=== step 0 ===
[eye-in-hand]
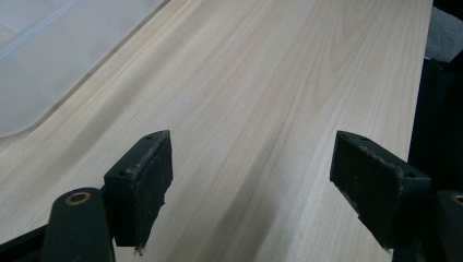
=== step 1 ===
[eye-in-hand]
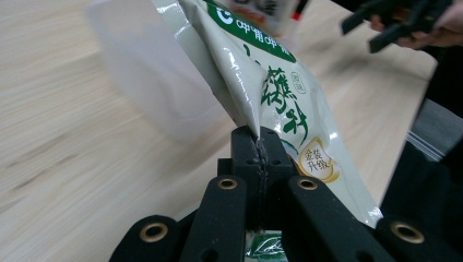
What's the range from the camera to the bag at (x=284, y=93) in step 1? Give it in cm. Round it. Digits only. 14
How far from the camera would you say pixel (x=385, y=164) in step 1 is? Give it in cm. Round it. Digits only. 30
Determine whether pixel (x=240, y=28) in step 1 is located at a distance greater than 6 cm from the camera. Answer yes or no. Yes
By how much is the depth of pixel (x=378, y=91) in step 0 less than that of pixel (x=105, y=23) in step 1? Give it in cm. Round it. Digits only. 17
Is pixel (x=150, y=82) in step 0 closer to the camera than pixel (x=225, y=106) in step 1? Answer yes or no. No
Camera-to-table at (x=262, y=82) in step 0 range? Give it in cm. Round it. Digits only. 16
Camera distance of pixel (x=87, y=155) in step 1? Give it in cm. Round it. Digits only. 23
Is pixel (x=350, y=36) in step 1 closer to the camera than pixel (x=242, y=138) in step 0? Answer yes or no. No
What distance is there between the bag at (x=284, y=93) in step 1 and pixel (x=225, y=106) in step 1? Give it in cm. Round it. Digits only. 4
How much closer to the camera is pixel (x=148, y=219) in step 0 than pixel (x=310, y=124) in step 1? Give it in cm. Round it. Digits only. 8
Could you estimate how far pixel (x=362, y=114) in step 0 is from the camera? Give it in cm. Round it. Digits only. 17
